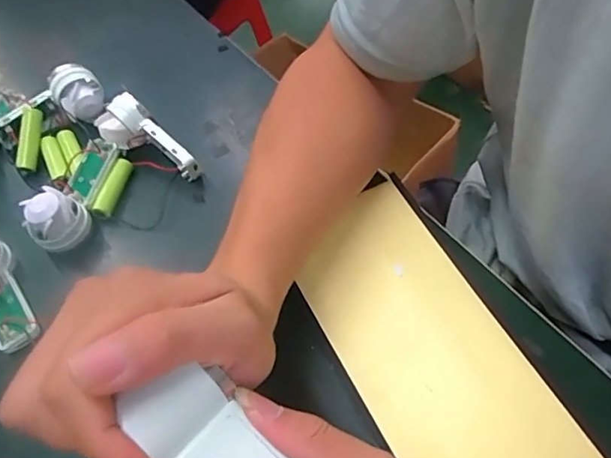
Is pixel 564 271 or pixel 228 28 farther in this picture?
pixel 228 28

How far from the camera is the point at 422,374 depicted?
1.020ft

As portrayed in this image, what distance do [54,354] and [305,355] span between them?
0.578 ft

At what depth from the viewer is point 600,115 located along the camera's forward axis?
0.823 ft

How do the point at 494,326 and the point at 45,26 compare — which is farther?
the point at 45,26

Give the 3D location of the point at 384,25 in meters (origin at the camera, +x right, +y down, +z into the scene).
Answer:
(0.048, -0.121, 0.316)

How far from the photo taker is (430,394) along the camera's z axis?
0.304m

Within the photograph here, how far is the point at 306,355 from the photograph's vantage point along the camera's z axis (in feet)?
1.093

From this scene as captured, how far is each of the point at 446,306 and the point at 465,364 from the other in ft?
0.137

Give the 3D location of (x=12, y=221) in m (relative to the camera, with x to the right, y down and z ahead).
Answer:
(-0.219, -0.005, 0.400)

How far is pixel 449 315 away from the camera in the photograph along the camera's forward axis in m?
0.334

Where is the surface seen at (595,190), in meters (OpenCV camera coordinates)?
(0.161, -0.021, 0.283)

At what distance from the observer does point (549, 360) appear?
31.7 cm

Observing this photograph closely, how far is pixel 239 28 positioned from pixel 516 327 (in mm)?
934

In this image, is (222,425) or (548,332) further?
(548,332)

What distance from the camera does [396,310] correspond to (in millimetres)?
337

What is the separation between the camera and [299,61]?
36.5cm

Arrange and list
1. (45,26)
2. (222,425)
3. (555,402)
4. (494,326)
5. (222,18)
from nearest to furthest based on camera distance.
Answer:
(222,425) < (555,402) < (494,326) < (45,26) < (222,18)

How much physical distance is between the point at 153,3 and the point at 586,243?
0.481 meters

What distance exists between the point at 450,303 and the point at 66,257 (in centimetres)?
27.1

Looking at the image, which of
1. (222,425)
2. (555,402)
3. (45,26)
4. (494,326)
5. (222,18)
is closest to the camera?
(222,425)

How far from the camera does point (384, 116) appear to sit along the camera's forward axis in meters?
0.379

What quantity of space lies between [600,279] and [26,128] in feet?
1.435
